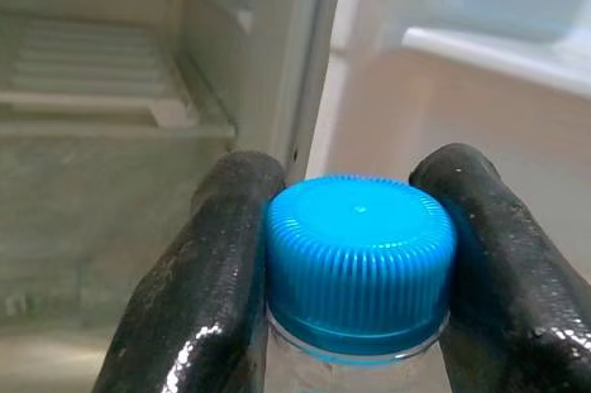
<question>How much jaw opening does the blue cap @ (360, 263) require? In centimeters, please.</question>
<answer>The blue cap @ (360, 263) has a width of 2.5 cm.</answer>
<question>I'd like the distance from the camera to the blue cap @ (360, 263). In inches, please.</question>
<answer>The estimated depth of the blue cap @ (360, 263) from the camera is 2.6 in.</answer>
